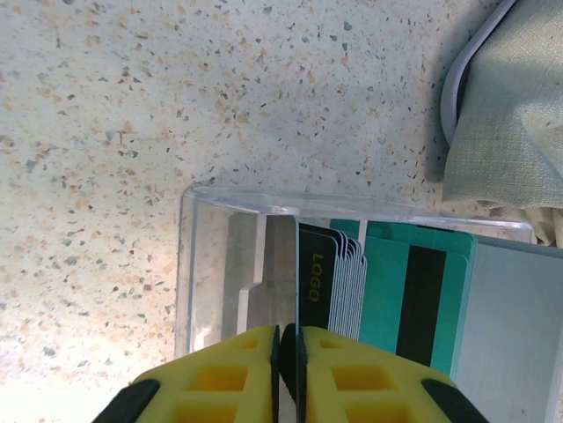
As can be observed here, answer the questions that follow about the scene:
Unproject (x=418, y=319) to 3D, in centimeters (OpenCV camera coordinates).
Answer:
(4.7, 3.6, 12.0)

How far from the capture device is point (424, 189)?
18.7cm

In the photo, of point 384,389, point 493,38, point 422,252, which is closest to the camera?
point 384,389

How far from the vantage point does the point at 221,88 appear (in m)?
0.138

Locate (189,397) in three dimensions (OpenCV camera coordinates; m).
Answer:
(-0.016, 0.031, 0.059)

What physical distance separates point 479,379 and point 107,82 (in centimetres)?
17.4

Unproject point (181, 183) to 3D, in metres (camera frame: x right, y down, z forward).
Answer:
(-0.040, -0.012, 0.137)

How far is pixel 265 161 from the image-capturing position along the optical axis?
0.490ft

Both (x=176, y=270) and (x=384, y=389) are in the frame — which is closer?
(x=384, y=389)

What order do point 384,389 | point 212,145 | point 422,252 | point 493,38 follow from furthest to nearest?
point 493,38, point 212,145, point 422,252, point 384,389

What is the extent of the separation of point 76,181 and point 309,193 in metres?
0.094

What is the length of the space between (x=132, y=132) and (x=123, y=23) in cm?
3.8

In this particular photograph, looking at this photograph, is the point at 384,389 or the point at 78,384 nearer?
the point at 384,389

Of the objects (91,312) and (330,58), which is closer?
(91,312)

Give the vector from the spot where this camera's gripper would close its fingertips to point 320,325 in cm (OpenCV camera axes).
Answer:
(0.9, -0.5, 0.0)

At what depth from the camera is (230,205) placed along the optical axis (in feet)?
0.475

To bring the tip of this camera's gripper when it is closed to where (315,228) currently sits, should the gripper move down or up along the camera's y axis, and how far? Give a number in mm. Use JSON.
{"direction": "up", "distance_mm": 31}

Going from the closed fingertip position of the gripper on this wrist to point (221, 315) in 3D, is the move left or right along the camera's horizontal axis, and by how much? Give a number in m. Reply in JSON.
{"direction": "left", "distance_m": 0.028}

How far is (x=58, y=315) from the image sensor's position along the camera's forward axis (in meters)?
0.127

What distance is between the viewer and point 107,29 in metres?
0.120

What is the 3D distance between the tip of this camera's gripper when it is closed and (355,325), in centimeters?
2.3

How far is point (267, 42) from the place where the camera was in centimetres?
14.3

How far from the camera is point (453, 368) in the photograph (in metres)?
0.115

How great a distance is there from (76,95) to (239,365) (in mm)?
108

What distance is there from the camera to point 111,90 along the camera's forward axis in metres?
0.123

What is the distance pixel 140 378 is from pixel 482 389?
123 millimetres

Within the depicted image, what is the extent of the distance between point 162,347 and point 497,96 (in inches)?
7.24
